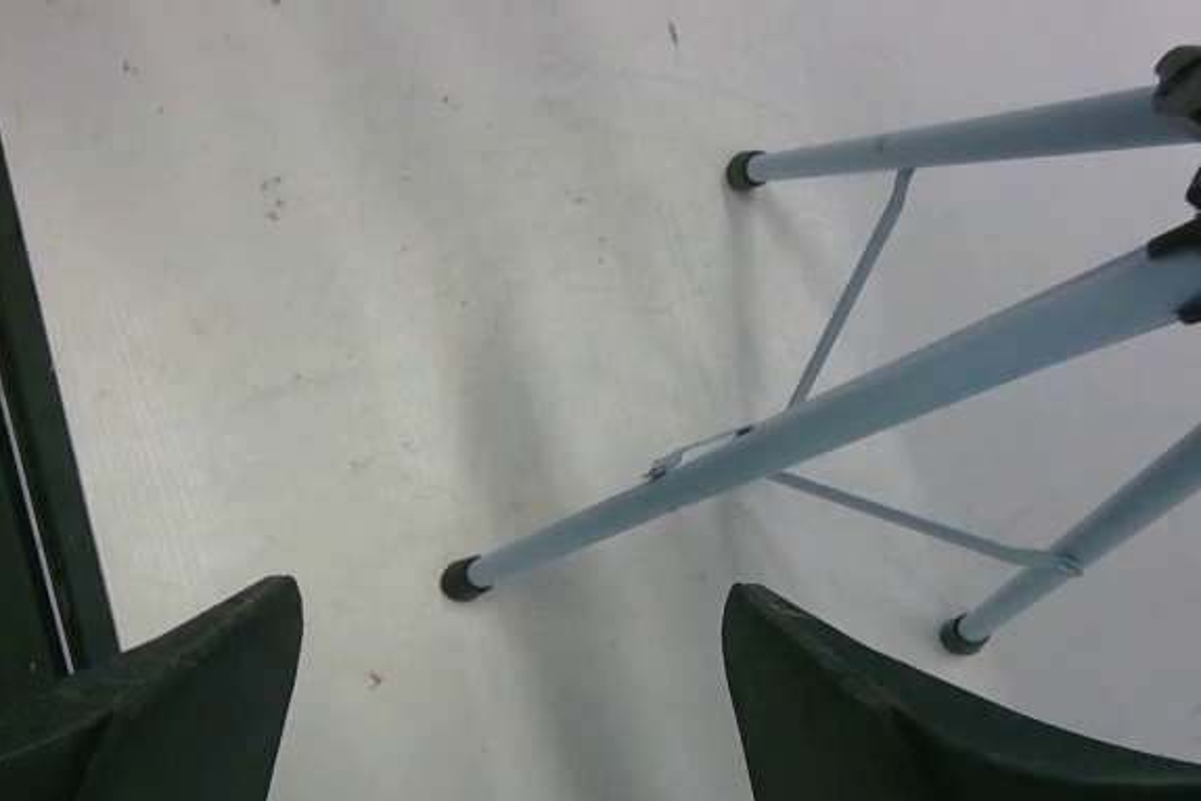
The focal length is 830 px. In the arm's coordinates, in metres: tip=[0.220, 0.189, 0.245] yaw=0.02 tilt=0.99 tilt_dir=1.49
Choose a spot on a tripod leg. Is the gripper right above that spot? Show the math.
Tripod leg: at (1132, 293)
Going straight down, the gripper lands at: (439, 598)
Error right in the picture ~ 0.114 m
Error up in the picture ~ 0.058 m
Picture right, in the arm's axes = (cos(yaw), sin(yaw)) = (cos(0.02), sin(0.02)) = (1.000, 0.020)
Picture up, in the arm's axes = (-sin(yaw), cos(yaw)) = (-0.020, 1.000)
Move = error right * picture right + error up * picture up = 0.114 * (1.000, 0.020) + 0.058 * (-0.020, 1.000) = (0.113, 0.060) m
Target = tip + move = (0.220, 0.189) + (0.113, 0.060) = (0.333, 0.249) m
Length of the move = sqrt(0.113**2 + 0.060**2) = 0.128 m
Lined up (within 0.02 m)? 0.128 >= 0.02, so no
